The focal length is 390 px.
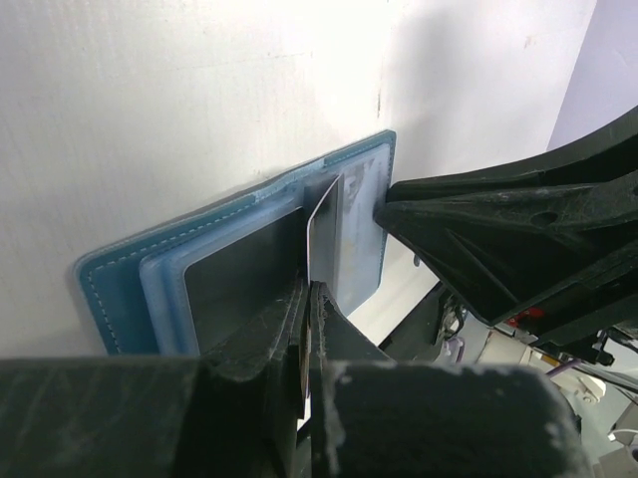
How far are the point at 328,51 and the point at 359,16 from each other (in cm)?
2.2

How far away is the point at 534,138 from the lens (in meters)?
0.497

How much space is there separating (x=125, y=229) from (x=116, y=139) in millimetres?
24

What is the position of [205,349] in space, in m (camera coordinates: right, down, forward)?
(-0.040, 0.036, 0.133)

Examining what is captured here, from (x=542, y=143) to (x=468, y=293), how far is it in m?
0.457

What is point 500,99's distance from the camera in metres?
0.326

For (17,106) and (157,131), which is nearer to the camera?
(17,106)

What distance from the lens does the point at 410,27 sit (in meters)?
0.181

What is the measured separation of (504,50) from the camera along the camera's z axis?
0.960 feet

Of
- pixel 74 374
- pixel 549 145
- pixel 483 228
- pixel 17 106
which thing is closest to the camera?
pixel 74 374

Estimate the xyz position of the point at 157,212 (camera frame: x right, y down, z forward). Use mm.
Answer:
(-48, -9, 112)

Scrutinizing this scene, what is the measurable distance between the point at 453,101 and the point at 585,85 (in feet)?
1.526

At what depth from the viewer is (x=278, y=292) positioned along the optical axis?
0.519 feet

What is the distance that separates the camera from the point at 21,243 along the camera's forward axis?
0.288ft

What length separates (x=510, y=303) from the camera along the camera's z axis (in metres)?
0.188

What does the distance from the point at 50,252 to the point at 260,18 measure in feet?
0.285

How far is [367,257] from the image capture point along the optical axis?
0.212 metres

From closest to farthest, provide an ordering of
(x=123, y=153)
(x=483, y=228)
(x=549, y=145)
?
(x=123, y=153)
(x=483, y=228)
(x=549, y=145)

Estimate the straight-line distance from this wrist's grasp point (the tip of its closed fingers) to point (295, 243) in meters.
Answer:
0.019

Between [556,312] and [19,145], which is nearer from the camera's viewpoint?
[19,145]

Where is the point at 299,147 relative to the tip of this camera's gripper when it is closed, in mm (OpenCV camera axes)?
(-5, -53, 1)

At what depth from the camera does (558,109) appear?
0.557 metres

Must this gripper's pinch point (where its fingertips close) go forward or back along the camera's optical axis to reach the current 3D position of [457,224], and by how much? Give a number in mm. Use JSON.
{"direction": "forward", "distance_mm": 35}

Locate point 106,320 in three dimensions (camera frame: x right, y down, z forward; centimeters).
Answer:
(-6.1, 2.2, 11.0)

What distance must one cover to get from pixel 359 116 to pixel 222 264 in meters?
0.093

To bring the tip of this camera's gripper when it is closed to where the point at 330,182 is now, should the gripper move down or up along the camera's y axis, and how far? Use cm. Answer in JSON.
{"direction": "up", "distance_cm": 4.1}

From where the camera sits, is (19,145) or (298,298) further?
(298,298)
